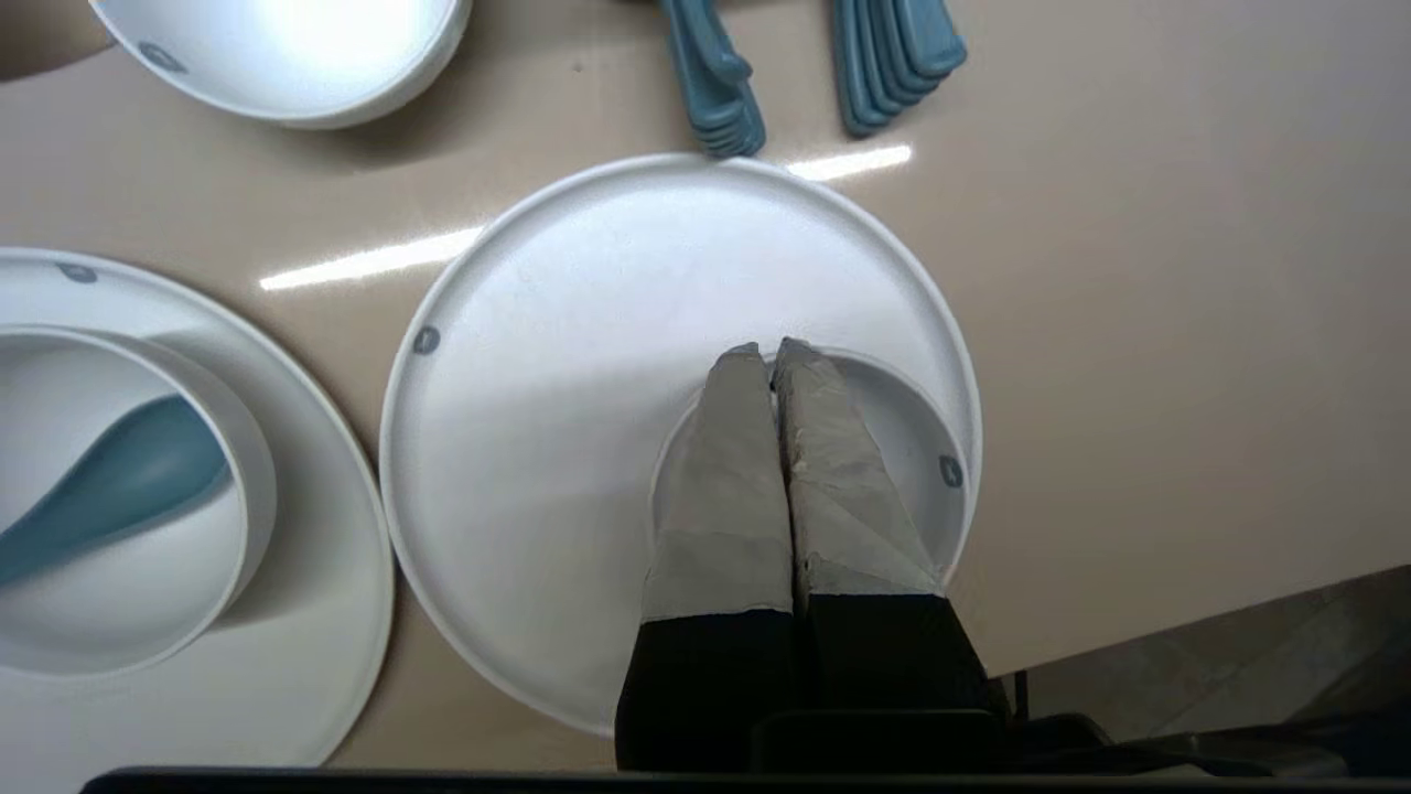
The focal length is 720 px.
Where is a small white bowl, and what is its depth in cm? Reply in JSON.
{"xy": [105, 613], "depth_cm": 24.9}
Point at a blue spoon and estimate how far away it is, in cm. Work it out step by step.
Pixel: (154, 467)
Edge pixels: (81, 457), (121, 538)
Apparent size = √((121 − 81)² + (538 − 457)²) = 90 px
Physical size ≈ 3.2 cm
Distance = focal length × physical size ÷ apparent size = 720 × 3.2 ÷ 90 = 25.6 cm
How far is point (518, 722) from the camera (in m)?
0.317
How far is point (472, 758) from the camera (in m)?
0.314
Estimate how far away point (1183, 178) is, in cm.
32.0
